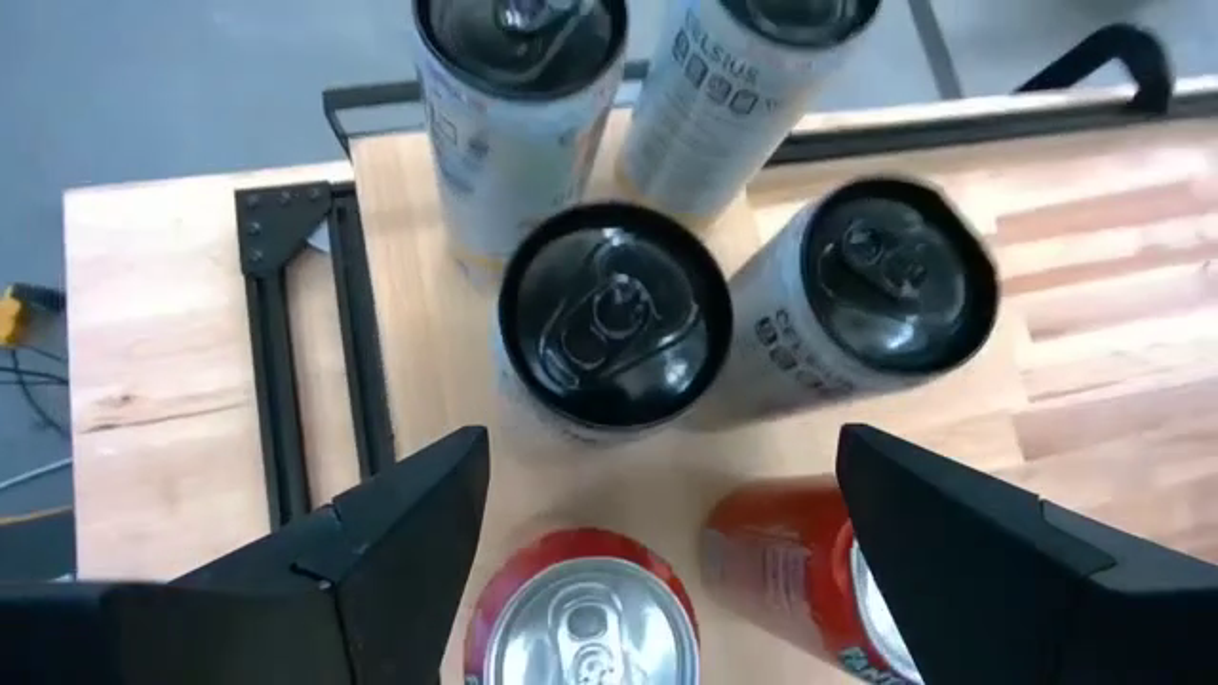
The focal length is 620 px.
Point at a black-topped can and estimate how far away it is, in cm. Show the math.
Position in the image: (864, 293)
Edge pixels: (816, 205), (857, 396)
Apparent size = √((857 − 816)² + (396 − 205)²) = 195 px
Real size ≈ 5.0 cm
Distance from the camera = focal length × real size / apparent size = 620 × 5.0 / 195 = 15.9 cm
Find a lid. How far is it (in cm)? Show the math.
Position in the image: (594, 628)
Edge pixels: (497, 621), (689, 621)
Apparent size = 689 − 497 = 192 px
Real size ≈ 4.9 cm
Distance from the camera = focal length × real size / apparent size = 620 × 4.9 / 192 = 15.8 cm
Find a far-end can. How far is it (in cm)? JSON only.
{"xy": [746, 58], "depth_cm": 17.3}
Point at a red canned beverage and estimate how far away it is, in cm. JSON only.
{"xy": [785, 564], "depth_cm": 19.9}
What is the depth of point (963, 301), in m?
0.158
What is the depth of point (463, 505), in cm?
9.3
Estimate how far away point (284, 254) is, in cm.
40.4
